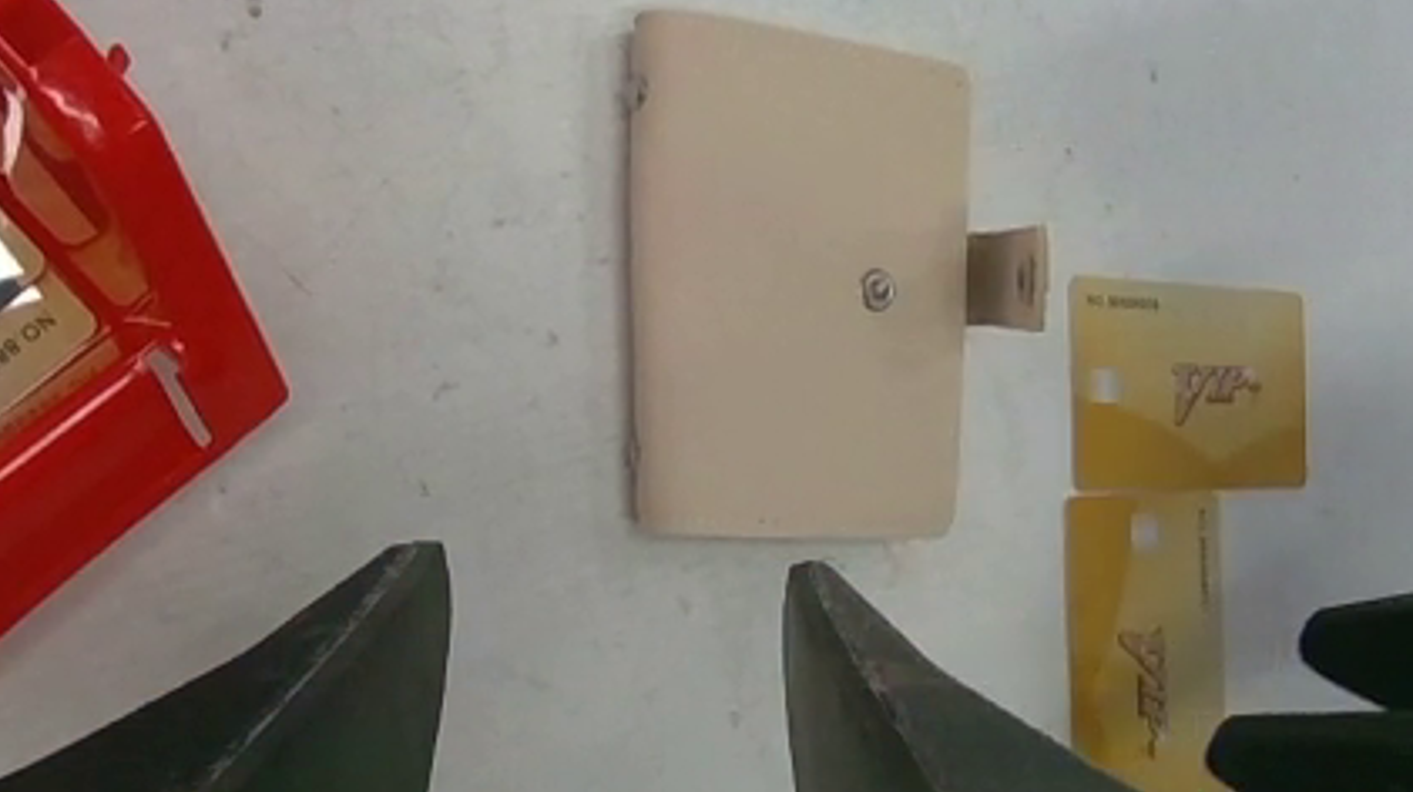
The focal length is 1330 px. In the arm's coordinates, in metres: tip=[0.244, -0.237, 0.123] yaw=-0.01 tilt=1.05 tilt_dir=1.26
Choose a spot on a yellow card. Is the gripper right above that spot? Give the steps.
Yellow card: at (1142, 555)
Where the gripper would land: (362, 567)
Gap right in the image: about 0.199 m
Gap up in the image: about 0.004 m
Image right, in the arm's axes = (cos(yaw), sin(yaw)) = (cos(-0.01), sin(-0.01)) = (1.000, -0.010)
Image up, in the arm's axes = (-sin(yaw), cos(yaw)) = (0.010, 1.000)
Move = gap right * image right + gap up * image up = 0.199 * (1.000, -0.010) + 0.004 * (0.010, 1.000) = (0.199, 0.002) m
New position = tip + move = (0.244, -0.237) + (0.199, 0.002) = (0.443, -0.235) m
Distance to move = sqrt(0.199^2 + 0.002^2) = 0.199 m
Lined up (within 0.02 m)? 0.199 >= 0.02, so no
